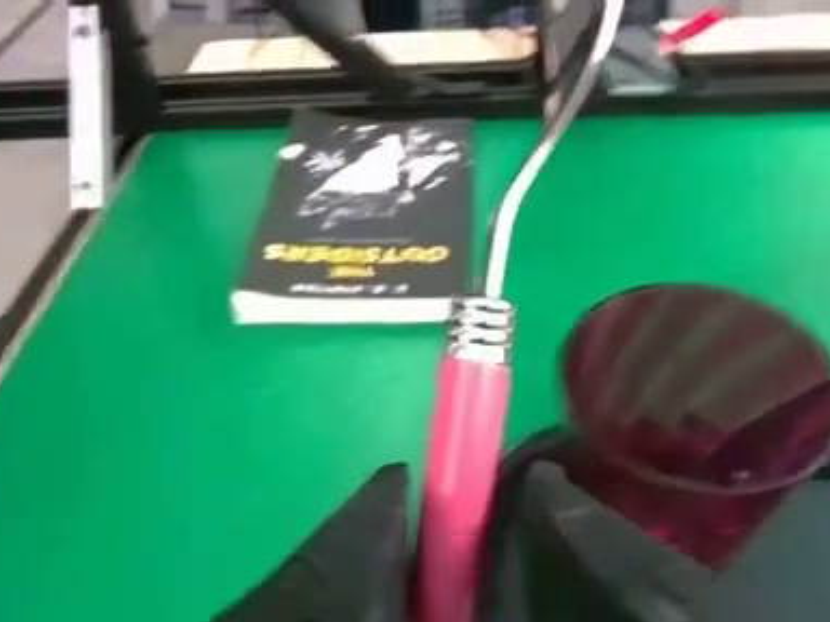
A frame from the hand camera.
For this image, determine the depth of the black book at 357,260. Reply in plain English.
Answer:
Estimated at 44.7 centimeters.
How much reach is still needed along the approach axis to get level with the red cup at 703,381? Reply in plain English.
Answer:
16.1 centimeters in the pointing direction.
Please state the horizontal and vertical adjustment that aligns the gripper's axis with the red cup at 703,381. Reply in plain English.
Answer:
Shift 10.2 centimeters right and 3.8 centimeters down.
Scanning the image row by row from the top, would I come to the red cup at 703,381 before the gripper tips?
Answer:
Yes.
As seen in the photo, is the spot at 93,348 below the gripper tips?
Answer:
No.
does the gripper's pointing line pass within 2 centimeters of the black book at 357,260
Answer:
no
